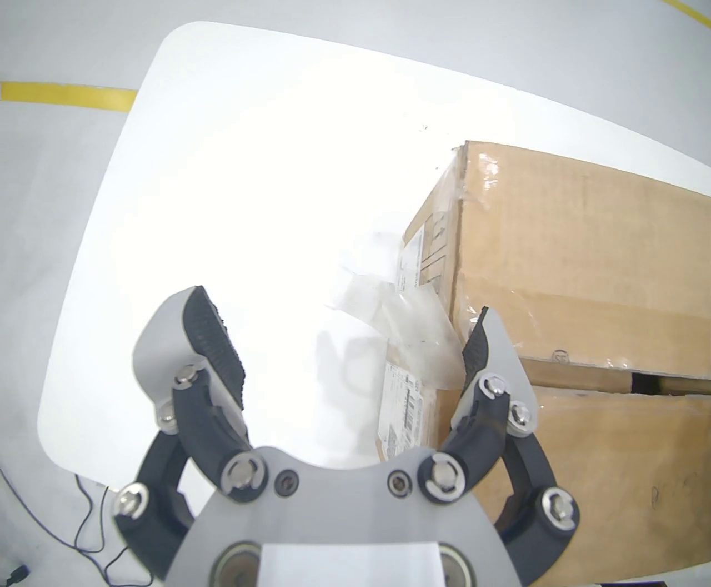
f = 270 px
Of the surface at (624, 203) and the surface at (189, 199), the one with the larger depth is the surface at (189, 199).
Seen from the camera, the surface at (451, 258) lies at a depth of 14.3 cm.
Of the surface at (564, 73) and the surface at (143, 97), the more remote from the camera is the surface at (564, 73).
Comparing the surface at (491, 223) with the surface at (135, 65), the nearer to the camera is the surface at (491, 223).
